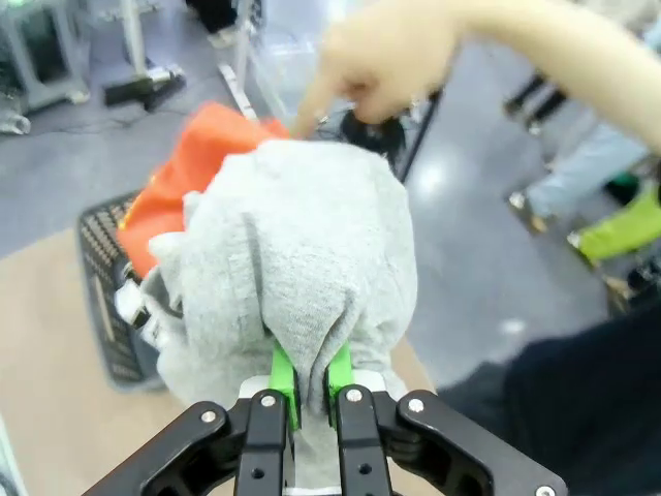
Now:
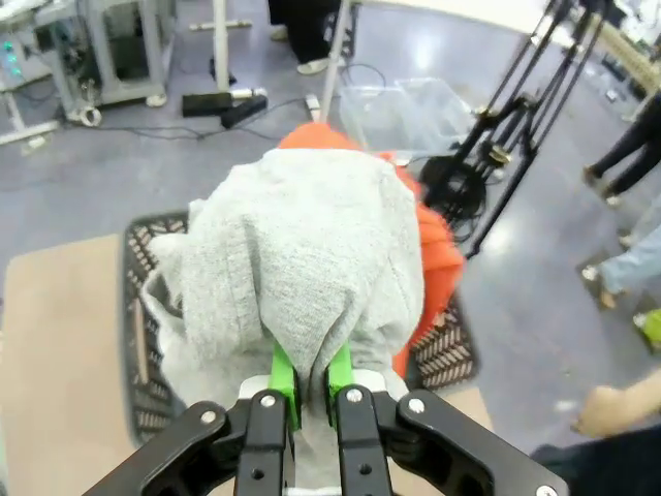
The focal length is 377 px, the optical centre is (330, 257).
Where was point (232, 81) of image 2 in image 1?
[149, 64]
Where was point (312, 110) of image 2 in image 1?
[229, 81]
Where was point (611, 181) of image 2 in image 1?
[531, 111]
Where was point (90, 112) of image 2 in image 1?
[19, 120]
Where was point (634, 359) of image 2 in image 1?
[573, 277]
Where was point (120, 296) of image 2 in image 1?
[84, 278]
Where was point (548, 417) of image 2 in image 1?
[493, 341]
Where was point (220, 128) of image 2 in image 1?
[144, 113]
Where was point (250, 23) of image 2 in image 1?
[162, 6]
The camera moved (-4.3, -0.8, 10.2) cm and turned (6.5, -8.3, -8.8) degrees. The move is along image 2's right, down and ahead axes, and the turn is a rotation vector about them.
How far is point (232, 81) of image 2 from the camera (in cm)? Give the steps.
In image 1: (149, 64)
Lens distortion: too large to triangulate
Depth ~ 202.5 cm
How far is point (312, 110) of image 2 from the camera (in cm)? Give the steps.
In image 1: (229, 81)
Lens distortion: too large to triangulate
Depth ~ 191.9 cm
